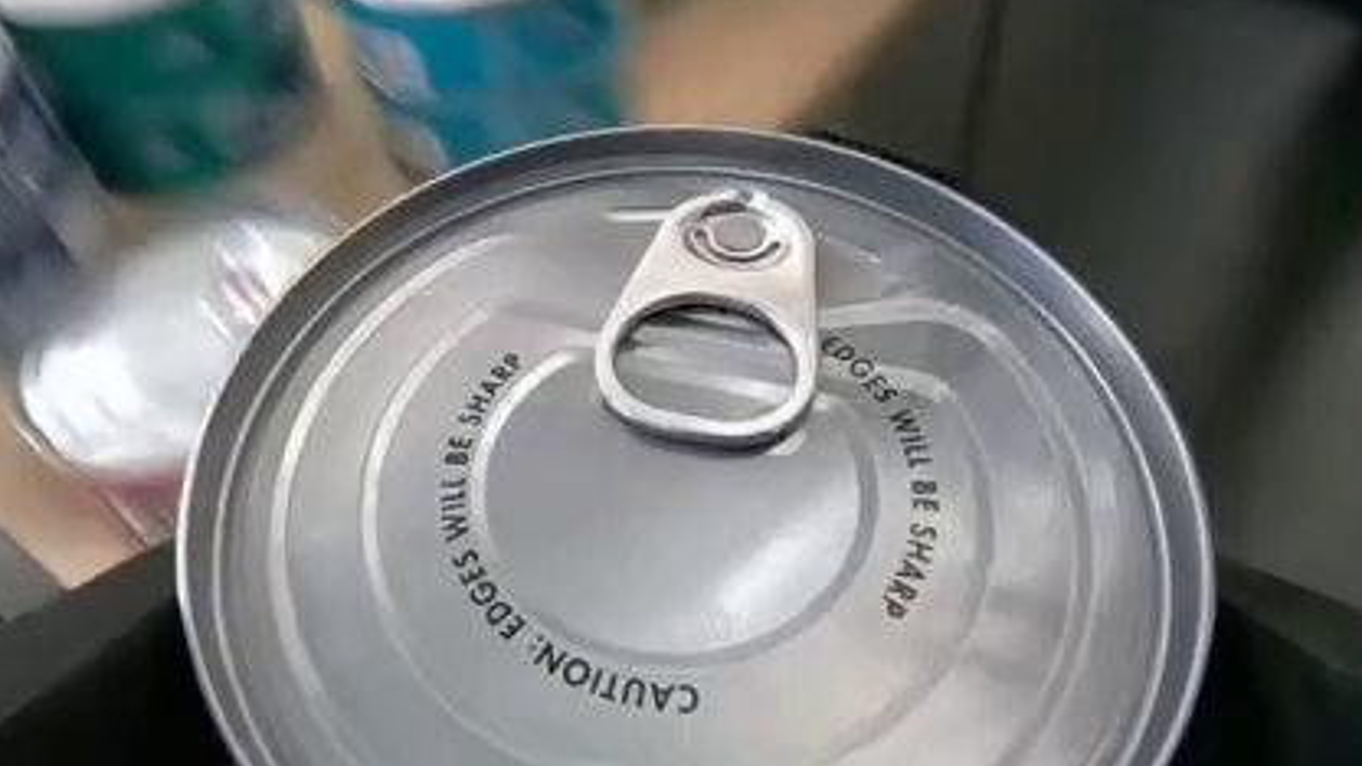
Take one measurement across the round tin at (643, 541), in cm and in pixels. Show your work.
Actual size: about 8.6 cm
Edges: (178, 541), (1209, 541)
Size in pixels = 1209 - 178 = 1031 px
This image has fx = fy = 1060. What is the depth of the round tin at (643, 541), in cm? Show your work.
Distance = focal length * actual size / size in pixels = 1060 * 8.6 / 1031 = 8.8 cm
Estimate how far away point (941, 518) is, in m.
0.092
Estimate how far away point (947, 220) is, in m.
0.111
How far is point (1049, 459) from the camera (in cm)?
9.6
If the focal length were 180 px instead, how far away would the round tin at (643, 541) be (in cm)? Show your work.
Distance = focal length * actual size / size in pixels = 180 * 8.6 / 1031 = 1.5 cm
